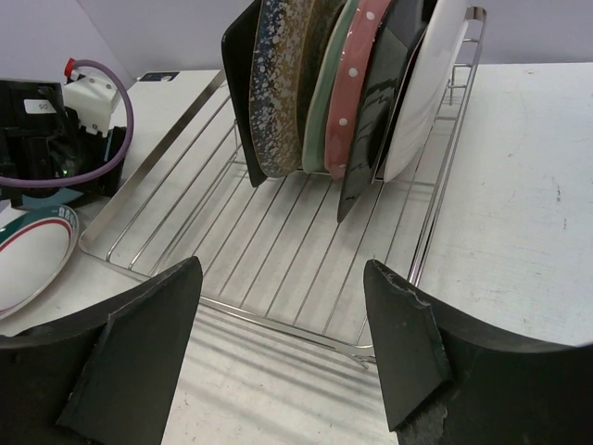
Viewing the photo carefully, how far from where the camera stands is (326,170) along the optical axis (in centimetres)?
37.6

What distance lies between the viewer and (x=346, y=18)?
287mm

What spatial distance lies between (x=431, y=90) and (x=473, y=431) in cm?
27.4

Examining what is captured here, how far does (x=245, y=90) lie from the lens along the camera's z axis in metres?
0.317

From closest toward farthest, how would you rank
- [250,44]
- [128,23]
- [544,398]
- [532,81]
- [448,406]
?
[544,398] → [448,406] → [250,44] → [532,81] → [128,23]

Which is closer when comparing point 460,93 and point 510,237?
point 510,237

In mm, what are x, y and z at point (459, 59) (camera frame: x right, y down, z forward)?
(241, -250, 534)

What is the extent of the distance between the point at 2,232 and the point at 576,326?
747 millimetres

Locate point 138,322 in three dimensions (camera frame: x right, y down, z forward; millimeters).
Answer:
(-40, 24, 91)

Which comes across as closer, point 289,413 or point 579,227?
point 289,413

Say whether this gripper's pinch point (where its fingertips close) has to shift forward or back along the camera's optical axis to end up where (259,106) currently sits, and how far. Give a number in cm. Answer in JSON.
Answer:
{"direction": "forward", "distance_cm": 13.1}

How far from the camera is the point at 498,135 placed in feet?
1.384

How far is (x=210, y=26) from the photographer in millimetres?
675

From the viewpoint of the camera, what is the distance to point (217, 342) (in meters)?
0.362

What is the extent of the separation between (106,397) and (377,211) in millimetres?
358

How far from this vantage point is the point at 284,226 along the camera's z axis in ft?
1.415

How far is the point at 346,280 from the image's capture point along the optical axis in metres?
0.363

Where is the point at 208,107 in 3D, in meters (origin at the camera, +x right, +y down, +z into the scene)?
(-0.162, -0.220, 0.660)

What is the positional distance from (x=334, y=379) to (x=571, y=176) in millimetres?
309

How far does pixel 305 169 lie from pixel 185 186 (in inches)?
9.28

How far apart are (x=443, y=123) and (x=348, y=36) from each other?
0.225 meters

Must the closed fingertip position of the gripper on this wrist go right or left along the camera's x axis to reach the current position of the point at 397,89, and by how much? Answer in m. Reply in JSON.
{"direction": "right", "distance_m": 0.079}

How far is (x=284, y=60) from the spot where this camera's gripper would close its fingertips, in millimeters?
185

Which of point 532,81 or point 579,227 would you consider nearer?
point 579,227

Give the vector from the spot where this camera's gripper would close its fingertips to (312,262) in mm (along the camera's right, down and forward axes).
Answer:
(23, 21, 239)

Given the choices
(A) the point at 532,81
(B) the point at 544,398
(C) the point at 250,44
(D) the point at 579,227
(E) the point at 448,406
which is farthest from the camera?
(A) the point at 532,81

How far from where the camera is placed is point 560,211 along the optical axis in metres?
0.343
